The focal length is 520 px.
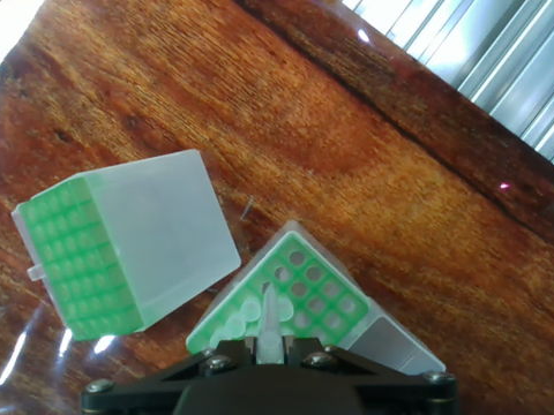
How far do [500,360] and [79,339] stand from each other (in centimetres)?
40.6

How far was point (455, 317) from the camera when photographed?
0.532 metres

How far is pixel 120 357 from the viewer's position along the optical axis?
545 mm

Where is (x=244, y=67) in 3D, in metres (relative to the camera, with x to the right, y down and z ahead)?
(-0.032, -0.138, 0.513)

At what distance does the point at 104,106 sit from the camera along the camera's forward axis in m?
0.520

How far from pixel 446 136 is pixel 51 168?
396 millimetres

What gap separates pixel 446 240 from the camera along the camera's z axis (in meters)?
0.525

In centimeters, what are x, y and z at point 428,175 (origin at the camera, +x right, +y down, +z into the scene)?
(15.1, -3.2, 51.8)

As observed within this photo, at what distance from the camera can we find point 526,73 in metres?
0.510

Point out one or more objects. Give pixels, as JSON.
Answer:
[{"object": "clear-sided holder", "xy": [302, 293]}]

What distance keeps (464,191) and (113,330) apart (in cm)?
35.1

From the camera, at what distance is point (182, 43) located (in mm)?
512

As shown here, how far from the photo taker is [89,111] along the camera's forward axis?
52.1cm

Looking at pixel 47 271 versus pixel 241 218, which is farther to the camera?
pixel 241 218

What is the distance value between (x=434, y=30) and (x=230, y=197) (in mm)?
259

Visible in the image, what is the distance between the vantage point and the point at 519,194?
519 mm

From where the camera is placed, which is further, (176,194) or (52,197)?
(176,194)

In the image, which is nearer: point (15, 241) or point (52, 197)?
point (52, 197)
